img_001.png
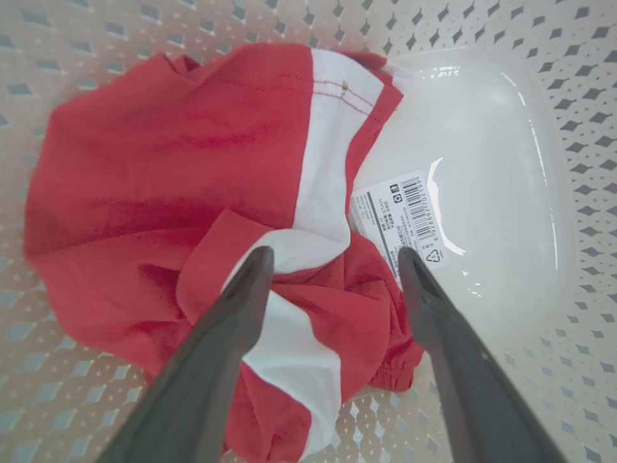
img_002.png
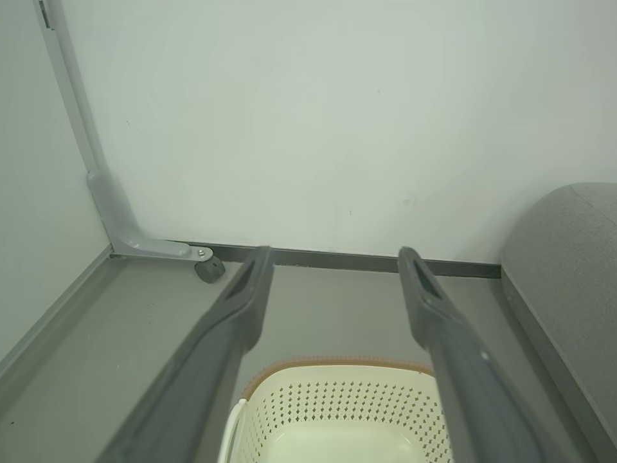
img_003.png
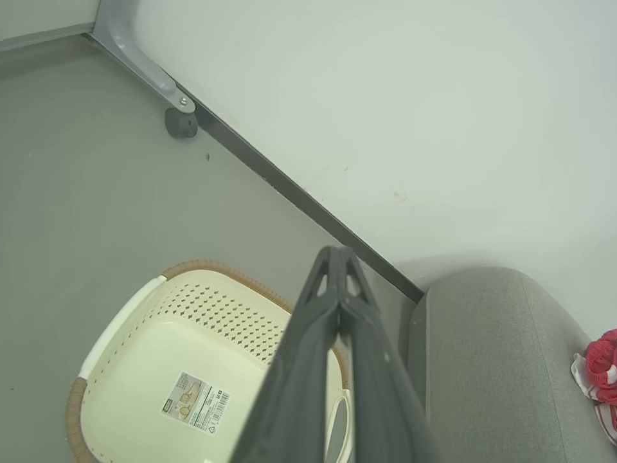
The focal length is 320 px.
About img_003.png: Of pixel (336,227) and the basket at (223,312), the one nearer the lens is the basket at (223,312).
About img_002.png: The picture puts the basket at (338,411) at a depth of 19 inches.
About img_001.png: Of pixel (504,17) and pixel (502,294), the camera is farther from pixel (502,294).
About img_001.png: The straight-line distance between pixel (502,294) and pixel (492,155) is 4 inches.
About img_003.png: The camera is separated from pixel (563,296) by 29 inches.
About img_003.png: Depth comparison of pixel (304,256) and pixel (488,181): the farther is pixel (304,256).
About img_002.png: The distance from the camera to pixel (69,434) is 18 inches.
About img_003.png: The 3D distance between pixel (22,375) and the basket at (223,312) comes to 9 inches.
